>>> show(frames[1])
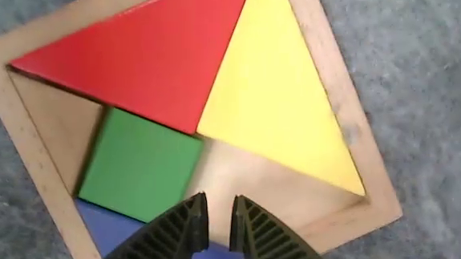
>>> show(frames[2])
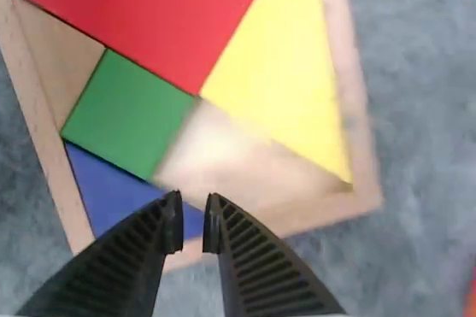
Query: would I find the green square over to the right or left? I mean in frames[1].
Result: left
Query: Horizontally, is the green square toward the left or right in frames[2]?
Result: left
